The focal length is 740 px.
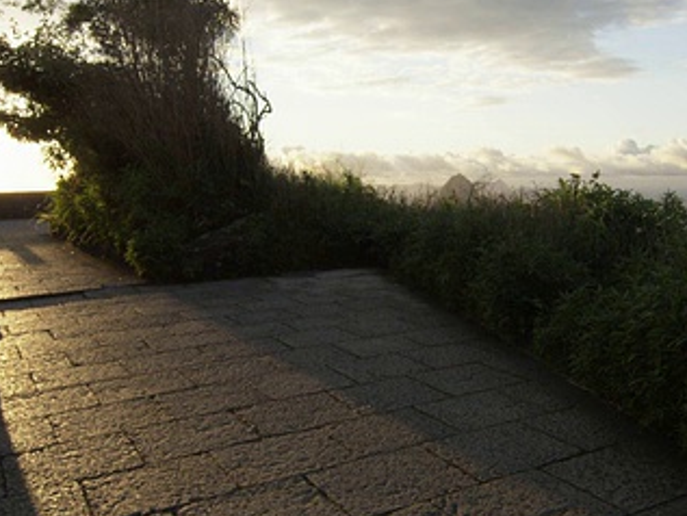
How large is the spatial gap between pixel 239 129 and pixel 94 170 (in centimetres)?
240

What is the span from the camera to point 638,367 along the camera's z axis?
3.54m

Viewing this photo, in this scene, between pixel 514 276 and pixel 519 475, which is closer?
pixel 519 475

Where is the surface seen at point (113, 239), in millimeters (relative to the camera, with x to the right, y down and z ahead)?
(-2670, -197, 9488)

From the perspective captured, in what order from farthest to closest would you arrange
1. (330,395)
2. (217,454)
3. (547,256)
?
(547,256), (330,395), (217,454)

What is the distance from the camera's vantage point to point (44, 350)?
5.50 m

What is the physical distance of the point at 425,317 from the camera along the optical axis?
612 cm

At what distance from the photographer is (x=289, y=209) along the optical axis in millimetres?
8659

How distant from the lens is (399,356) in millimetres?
5019

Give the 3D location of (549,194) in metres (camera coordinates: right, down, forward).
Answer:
(1.91, -0.60, 6.69)

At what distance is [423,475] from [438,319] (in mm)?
3006

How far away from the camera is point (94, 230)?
10.4m

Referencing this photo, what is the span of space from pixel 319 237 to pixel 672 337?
5.55m

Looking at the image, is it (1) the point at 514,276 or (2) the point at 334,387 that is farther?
(1) the point at 514,276

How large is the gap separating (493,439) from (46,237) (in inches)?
471

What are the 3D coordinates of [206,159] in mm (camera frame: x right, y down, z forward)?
(-1556, -1147, 9249)

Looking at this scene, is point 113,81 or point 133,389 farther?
point 113,81

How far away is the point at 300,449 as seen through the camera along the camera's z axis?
3.44 meters

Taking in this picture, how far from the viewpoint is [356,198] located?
9.35 m

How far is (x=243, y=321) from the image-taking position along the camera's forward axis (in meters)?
6.10

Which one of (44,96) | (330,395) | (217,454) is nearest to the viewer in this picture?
(217,454)

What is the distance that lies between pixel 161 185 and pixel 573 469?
6821mm

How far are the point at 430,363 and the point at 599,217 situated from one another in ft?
6.63
